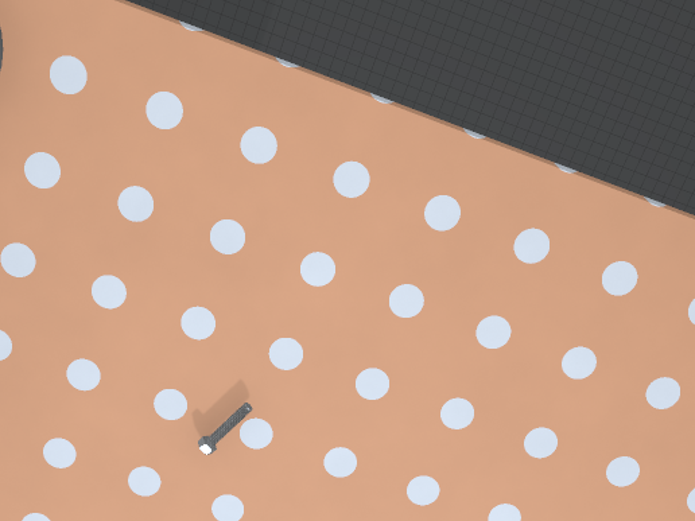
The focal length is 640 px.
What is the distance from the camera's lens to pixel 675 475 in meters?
0.372

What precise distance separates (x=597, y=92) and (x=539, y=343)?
3.305 feet

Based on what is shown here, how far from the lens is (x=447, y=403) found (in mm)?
358

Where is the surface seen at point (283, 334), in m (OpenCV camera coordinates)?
(-0.035, 0.041, 0.347)

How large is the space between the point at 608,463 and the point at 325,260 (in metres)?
0.199

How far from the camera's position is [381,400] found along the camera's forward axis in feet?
1.170

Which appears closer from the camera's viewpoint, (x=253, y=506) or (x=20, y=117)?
(x=20, y=117)

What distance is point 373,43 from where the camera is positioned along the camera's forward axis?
1.187 meters

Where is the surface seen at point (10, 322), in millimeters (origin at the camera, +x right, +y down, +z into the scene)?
(-185, 34, 340)

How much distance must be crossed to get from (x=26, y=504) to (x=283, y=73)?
28.6 cm

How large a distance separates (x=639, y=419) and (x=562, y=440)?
44mm

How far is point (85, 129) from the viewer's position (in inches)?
12.62

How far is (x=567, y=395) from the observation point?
360mm

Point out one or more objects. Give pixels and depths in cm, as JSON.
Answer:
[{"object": "bolt", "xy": [222, 430], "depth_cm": 34.9}]

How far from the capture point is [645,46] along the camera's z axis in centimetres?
120.6

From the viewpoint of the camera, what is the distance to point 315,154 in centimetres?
32.7
